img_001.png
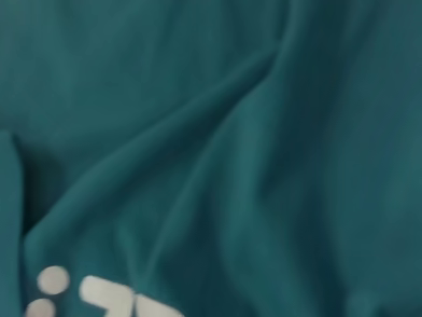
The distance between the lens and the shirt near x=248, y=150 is 0.270 m.
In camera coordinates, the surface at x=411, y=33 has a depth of 0.273 m.
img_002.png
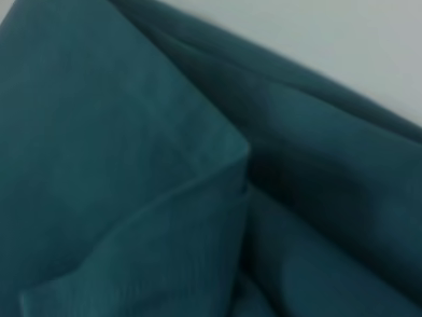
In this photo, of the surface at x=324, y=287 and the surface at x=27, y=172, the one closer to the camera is the surface at x=324, y=287.
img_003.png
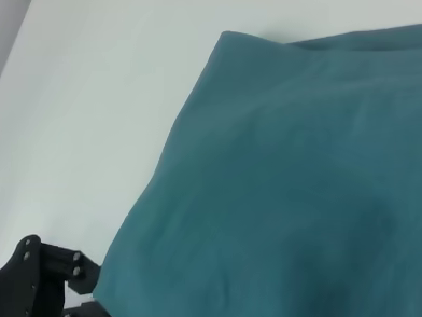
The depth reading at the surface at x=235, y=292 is 0.253 m.
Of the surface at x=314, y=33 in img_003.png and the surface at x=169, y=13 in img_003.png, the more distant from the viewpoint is the surface at x=169, y=13 in img_003.png.
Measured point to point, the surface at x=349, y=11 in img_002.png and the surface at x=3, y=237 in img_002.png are 0.151 m apart.
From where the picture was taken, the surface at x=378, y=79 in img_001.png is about 0.272 m away.
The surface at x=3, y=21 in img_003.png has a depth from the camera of 0.803 m.
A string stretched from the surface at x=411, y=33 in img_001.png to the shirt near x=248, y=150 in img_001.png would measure 0.080 m.
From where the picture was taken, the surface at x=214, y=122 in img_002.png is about 0.243 m away.
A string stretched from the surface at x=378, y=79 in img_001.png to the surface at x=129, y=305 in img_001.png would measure 0.142 m.
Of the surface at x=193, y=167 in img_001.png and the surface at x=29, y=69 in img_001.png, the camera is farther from the surface at x=29, y=69 in img_001.png.
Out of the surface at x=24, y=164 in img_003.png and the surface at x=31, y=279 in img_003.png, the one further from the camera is the surface at x=24, y=164 in img_003.png.
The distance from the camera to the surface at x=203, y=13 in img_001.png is 0.322 m.
